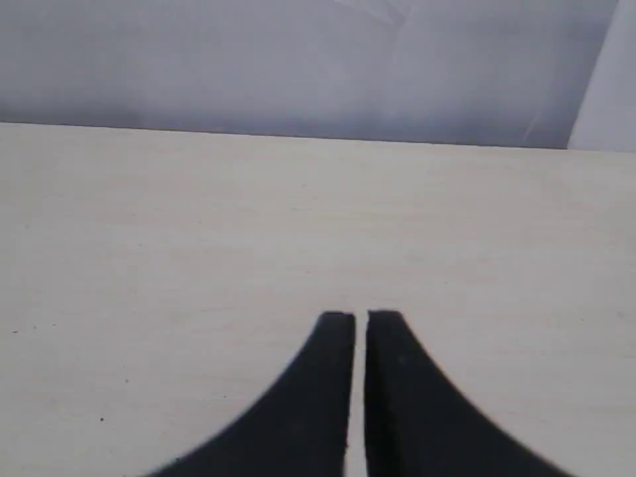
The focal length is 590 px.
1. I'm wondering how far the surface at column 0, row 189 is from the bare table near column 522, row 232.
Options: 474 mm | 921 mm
474 mm
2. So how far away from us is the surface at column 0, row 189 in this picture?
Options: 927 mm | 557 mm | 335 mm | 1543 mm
557 mm
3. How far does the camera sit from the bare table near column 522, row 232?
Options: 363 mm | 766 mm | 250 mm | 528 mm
528 mm
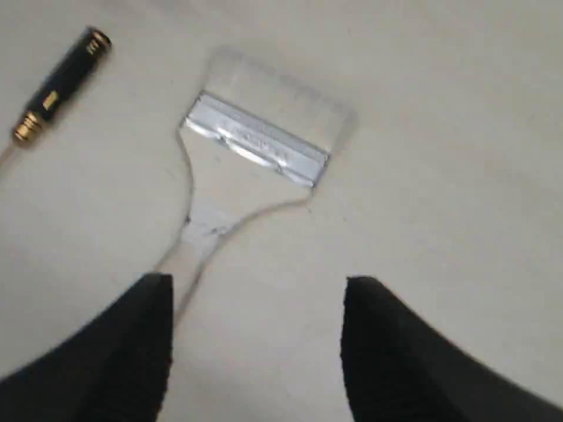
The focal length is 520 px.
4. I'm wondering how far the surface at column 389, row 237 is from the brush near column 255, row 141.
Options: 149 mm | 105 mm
105 mm
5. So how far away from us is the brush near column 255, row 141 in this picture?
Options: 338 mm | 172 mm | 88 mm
338 mm
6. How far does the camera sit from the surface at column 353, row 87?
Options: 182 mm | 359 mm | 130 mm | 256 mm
359 mm
